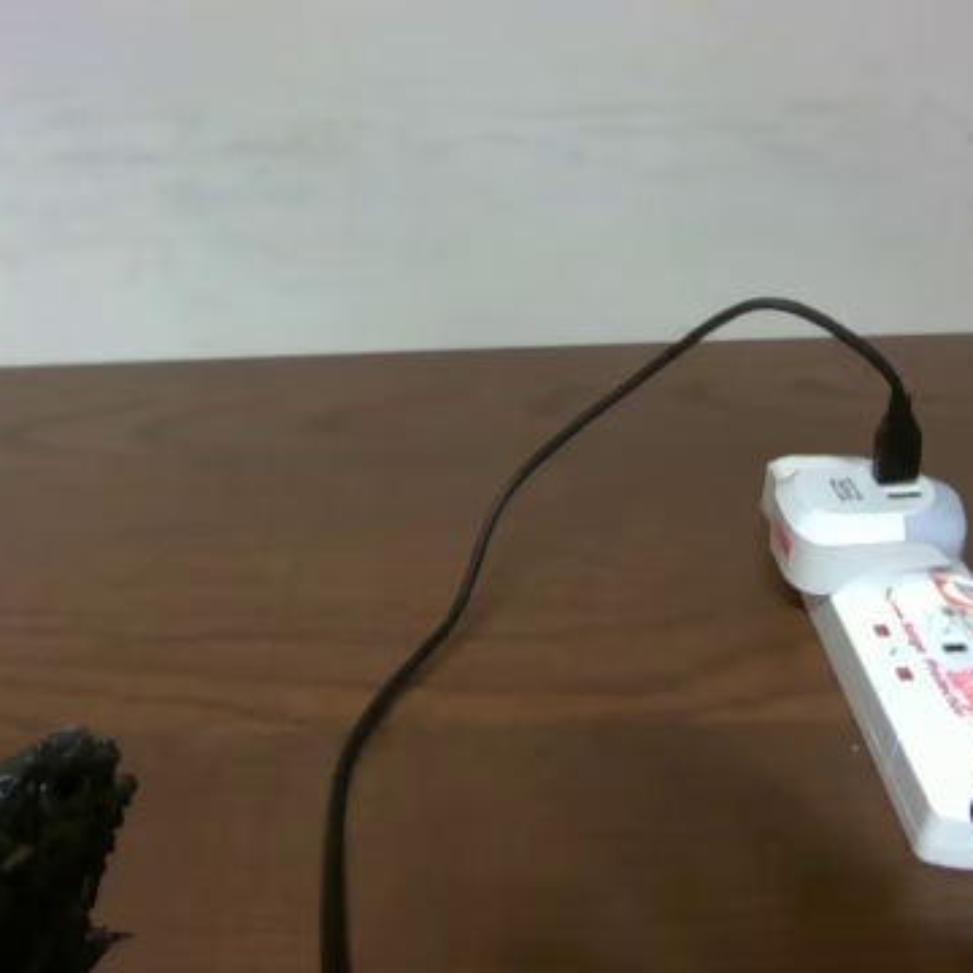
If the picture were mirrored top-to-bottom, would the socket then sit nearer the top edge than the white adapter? yes
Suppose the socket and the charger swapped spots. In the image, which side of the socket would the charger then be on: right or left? right
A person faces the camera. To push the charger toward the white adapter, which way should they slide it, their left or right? left
